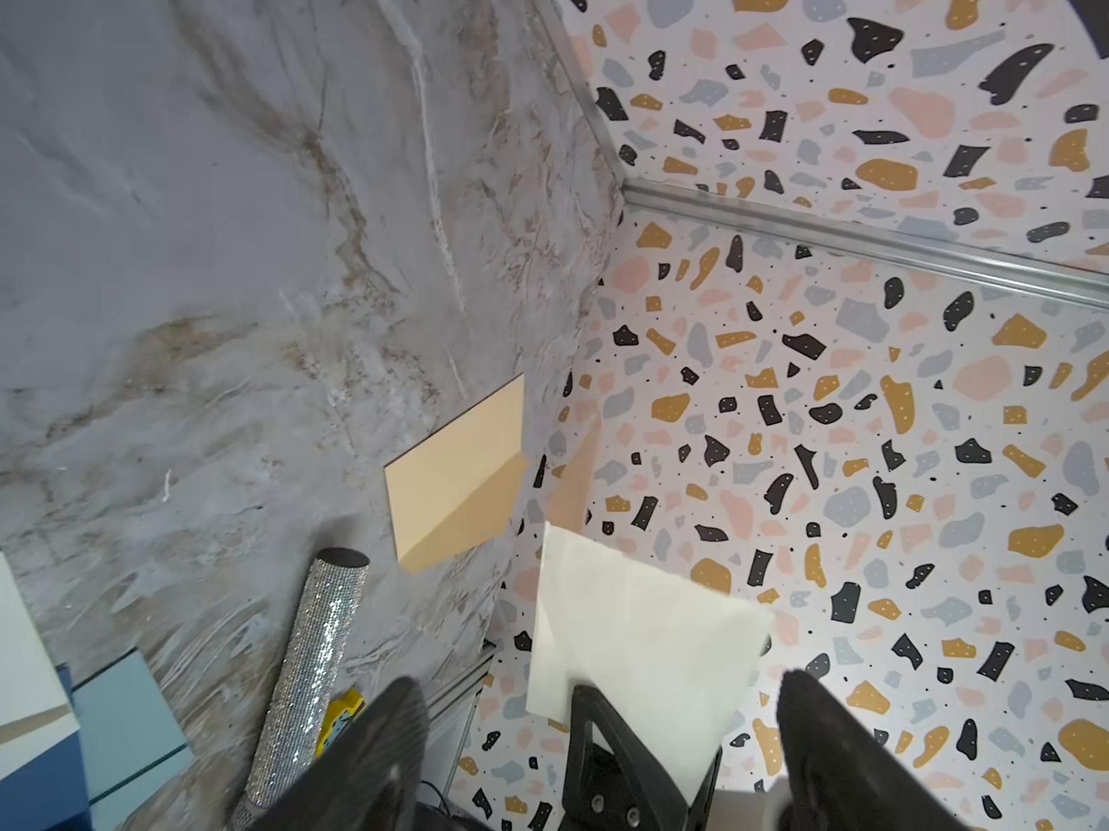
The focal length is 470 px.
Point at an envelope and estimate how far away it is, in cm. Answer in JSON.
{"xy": [637, 633], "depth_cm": 20.1}
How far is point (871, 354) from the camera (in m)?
0.65
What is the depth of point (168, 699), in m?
0.29
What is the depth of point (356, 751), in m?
0.07
